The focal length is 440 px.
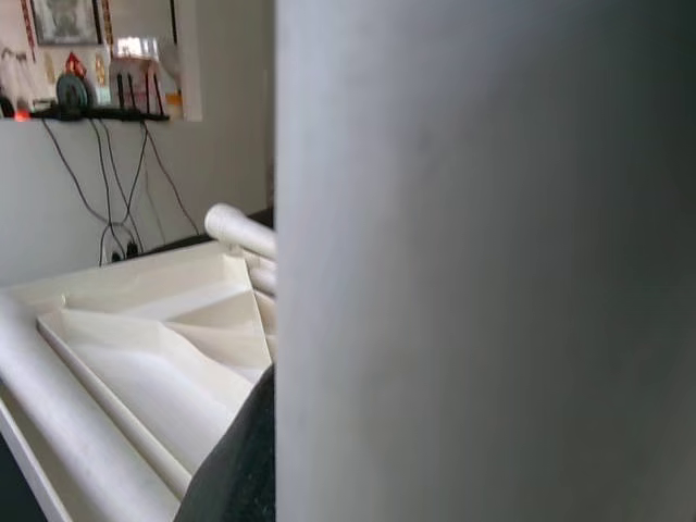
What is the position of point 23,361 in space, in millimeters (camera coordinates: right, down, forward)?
(-156, 50, 212)

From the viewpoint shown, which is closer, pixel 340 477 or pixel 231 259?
pixel 340 477

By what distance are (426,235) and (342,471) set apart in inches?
1.39

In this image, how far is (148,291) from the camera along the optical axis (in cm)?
30.0

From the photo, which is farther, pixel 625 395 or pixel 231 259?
pixel 231 259

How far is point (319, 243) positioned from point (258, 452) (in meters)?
0.035

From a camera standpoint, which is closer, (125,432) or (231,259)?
(125,432)

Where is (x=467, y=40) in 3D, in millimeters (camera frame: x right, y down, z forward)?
(14, -25, 50)

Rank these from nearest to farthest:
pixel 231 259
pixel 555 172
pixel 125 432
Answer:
pixel 555 172 < pixel 125 432 < pixel 231 259

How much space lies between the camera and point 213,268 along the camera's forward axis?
32.9cm

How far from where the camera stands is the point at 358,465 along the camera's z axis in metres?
0.061

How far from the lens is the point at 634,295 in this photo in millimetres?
53

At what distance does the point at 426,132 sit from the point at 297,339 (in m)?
0.034

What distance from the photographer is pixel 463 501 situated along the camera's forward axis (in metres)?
0.057

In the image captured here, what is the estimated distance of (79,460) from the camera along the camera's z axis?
17.2 centimetres

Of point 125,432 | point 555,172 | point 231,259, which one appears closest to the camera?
point 555,172

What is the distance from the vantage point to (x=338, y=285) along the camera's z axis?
59mm

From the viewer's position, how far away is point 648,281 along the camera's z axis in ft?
0.174

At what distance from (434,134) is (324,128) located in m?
0.014

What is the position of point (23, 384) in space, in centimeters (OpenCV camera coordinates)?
(-14.8, 5.8, 20.1)

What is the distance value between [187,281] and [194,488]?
26.1 cm

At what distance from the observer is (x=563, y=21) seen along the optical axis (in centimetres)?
4.9

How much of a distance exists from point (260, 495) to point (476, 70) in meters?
0.067
